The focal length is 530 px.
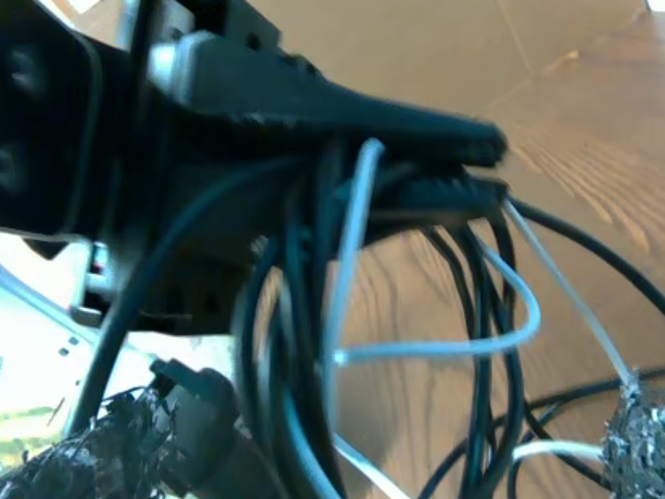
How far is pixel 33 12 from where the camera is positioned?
0.319ft

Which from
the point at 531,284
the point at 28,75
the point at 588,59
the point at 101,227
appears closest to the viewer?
the point at 28,75

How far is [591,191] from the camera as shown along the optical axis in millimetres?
566

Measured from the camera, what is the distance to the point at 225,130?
127mm

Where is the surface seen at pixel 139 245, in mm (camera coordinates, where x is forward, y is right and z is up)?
(131, -46, 1)

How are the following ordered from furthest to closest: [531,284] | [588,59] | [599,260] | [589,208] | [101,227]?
[588,59]
[589,208]
[531,284]
[599,260]
[101,227]

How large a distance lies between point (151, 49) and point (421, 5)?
789 mm

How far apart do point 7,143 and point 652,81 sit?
0.777 metres

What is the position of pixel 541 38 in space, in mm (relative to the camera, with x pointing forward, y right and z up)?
(863, 353, 357)

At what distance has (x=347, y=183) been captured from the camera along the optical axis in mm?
120

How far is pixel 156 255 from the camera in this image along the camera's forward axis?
0.126 m

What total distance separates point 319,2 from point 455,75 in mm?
252

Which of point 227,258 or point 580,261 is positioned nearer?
point 227,258

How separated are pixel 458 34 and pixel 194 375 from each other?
697 millimetres

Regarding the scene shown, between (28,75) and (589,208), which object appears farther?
(589,208)

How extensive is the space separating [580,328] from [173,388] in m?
0.335

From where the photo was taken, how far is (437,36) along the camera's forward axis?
85.1 cm

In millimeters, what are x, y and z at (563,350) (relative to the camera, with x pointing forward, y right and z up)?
(424, 193, -84)

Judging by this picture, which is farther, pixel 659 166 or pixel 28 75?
pixel 659 166

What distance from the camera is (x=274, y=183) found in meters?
0.126

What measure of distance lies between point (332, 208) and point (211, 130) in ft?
0.120

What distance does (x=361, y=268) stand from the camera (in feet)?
2.414

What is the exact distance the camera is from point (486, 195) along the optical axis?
117 millimetres
